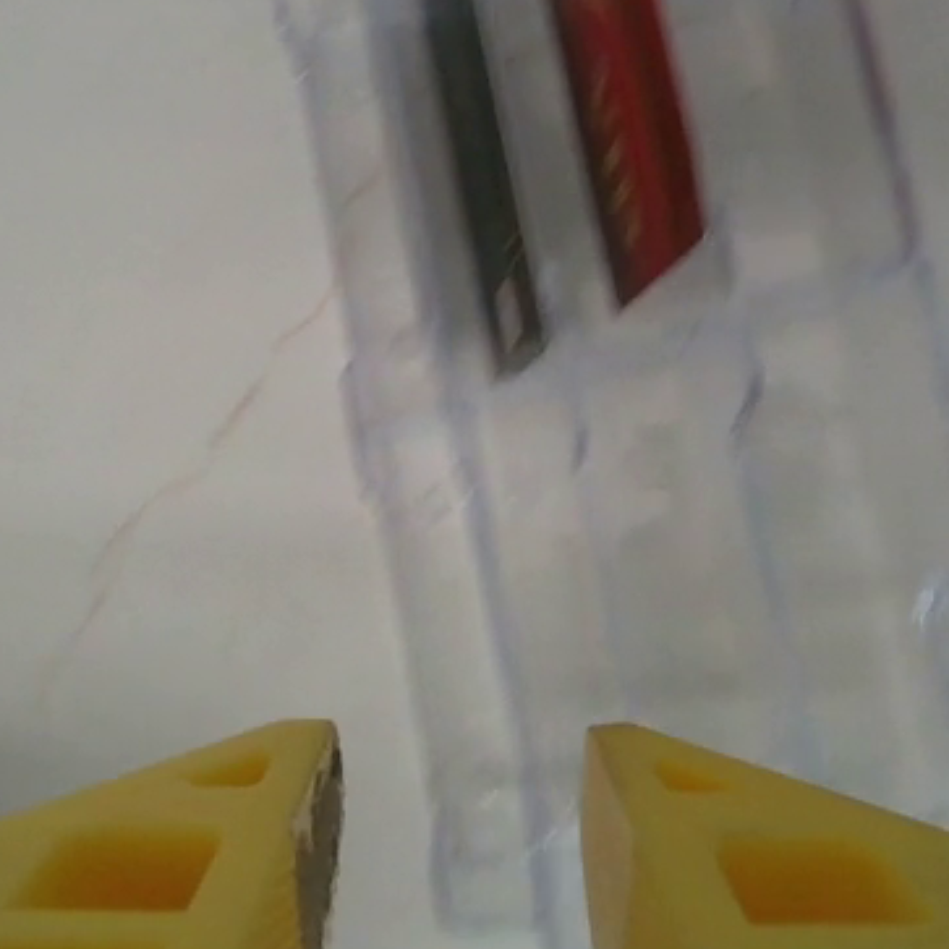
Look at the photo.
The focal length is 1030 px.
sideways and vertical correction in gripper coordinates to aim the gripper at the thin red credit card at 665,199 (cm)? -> 2.8 centimeters to the right and 3.3 centimeters up
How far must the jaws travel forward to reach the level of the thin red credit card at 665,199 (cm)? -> 7.1 centimeters
